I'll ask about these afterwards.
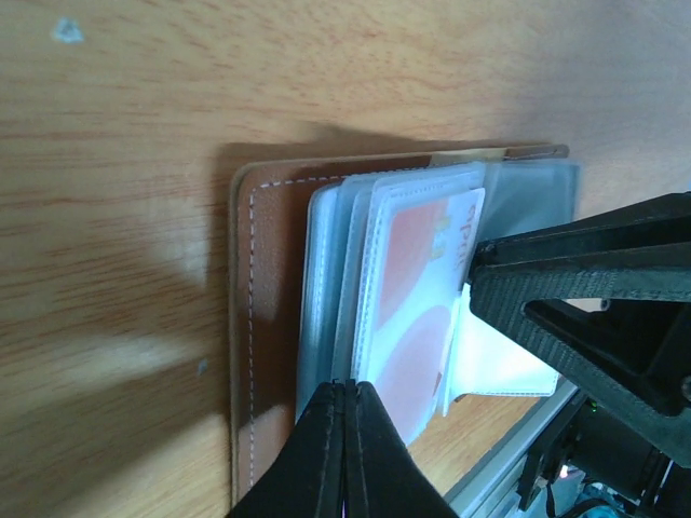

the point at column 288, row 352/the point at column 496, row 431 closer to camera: point at column 288, row 352
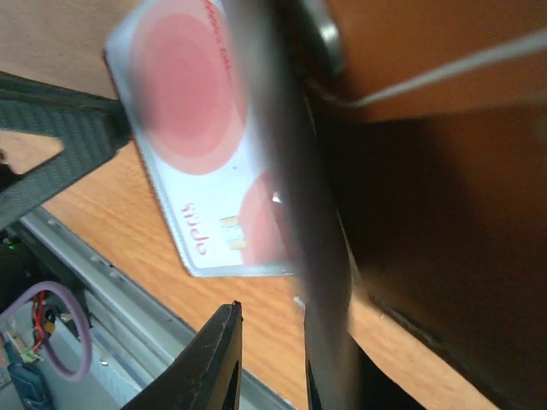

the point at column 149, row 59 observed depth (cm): 10.7
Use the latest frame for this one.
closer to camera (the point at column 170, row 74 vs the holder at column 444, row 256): holder at column 444, row 256
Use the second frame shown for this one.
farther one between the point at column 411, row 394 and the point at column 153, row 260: point at column 153, row 260
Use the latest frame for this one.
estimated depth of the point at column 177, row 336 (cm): 21.2
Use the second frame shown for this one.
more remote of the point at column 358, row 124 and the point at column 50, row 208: point at column 50, row 208
